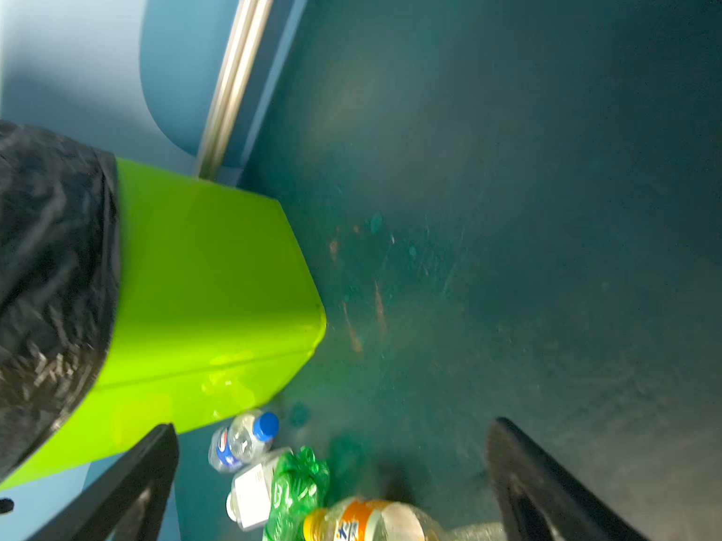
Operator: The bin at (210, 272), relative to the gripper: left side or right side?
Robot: left
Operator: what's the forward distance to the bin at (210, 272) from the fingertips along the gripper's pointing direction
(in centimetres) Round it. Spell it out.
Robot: twenty-one centimetres
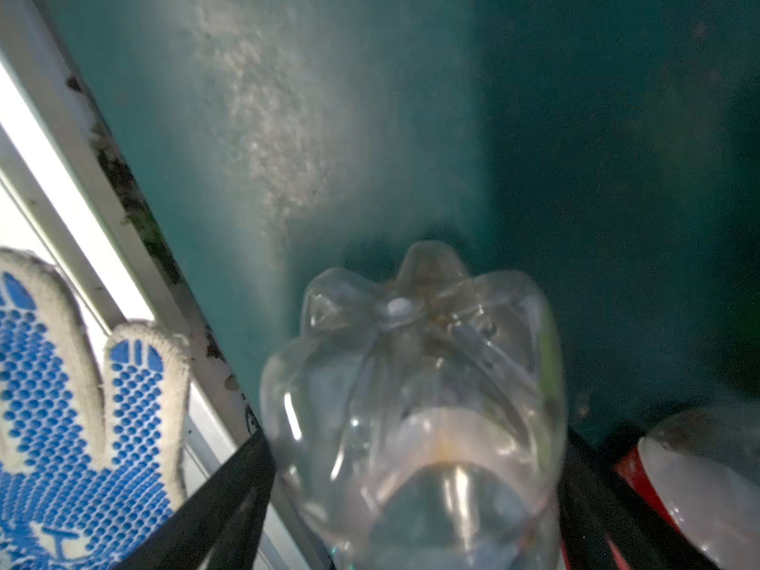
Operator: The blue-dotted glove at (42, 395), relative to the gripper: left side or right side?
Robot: left
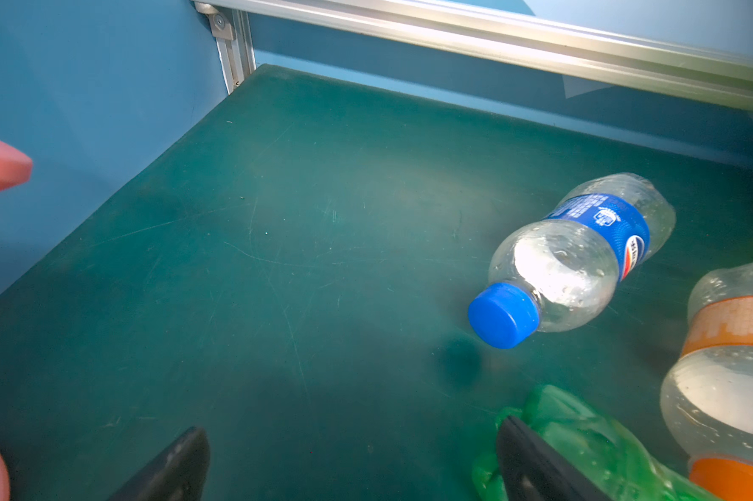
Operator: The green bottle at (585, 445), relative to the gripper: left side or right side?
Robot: right
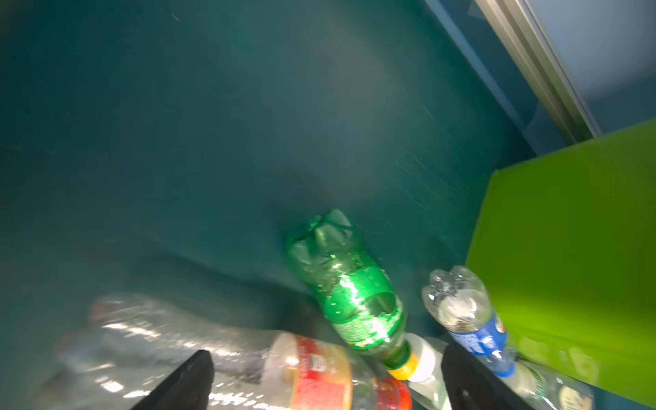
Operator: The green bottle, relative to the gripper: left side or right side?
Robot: right
